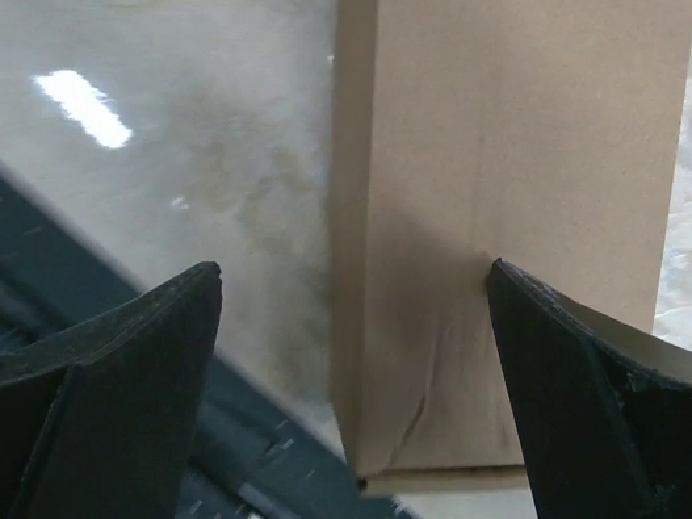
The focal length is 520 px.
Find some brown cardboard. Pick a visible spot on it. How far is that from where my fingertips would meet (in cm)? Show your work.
Where the fingertips would meet: at (353, 274), depth ~ 14.9 cm
Brown cardboard: at (515, 29), depth ~ 13.7 cm
Ahead = object depth - fingertip depth = 13.7 - 14.9 = -1.2 cm
Right of the fingertips ~ 4.3 cm
Down from the fingertips ~ -6.6 cm
Straight-line distance = sqrt(ahead**2 + right**2 + down**2) = sqrt((-1.2)**2 + 4.3**2 + (-6.6)**2) = 8.0 cm
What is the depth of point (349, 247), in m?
0.163
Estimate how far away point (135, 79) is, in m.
0.175
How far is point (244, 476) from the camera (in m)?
0.201
